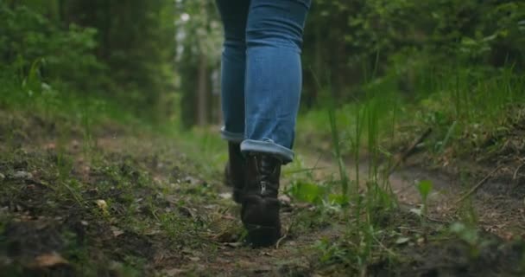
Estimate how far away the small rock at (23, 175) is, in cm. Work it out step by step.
Edge pixels: (13, 173), (33, 176)
Real size: about 7.0 cm
Apparent size = sqrt((33 - 13)^2 + (176 - 173)^2) = 20 px
Focal length: about 470 px
Distance from the camera = focal length * real size / apparent size = 470 * 7.0 / 20 = 164.5 cm
